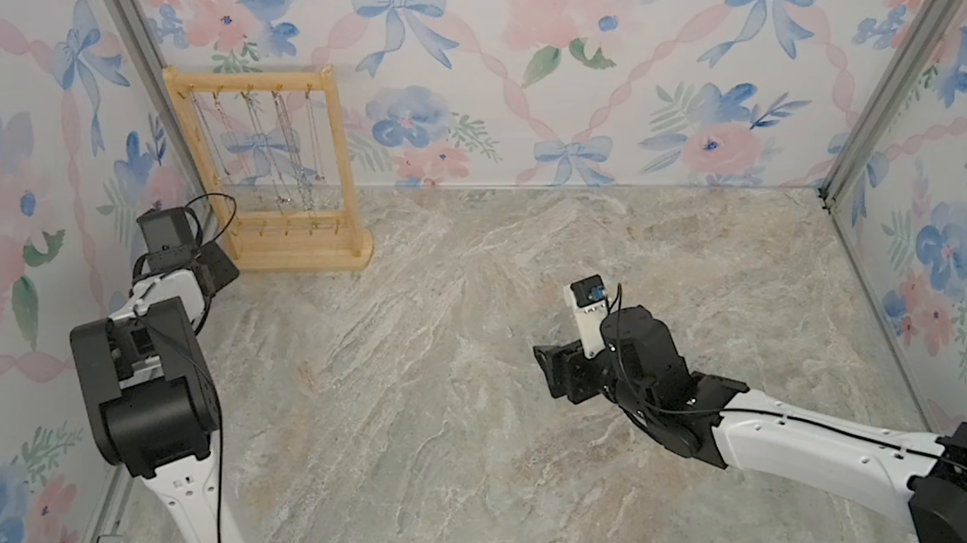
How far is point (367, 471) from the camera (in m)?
0.898
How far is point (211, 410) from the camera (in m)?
0.562
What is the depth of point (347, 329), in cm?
104.0
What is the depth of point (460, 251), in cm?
114.7
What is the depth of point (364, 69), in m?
1.072
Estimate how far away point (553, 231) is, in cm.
117.8
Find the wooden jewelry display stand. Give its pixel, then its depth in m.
(325, 241), 1.128 m
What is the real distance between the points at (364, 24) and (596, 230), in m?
0.528
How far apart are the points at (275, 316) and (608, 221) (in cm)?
60.4
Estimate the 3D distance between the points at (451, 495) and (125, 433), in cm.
45.4
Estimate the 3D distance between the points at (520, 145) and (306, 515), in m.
0.708
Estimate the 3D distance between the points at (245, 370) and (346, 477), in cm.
24.2
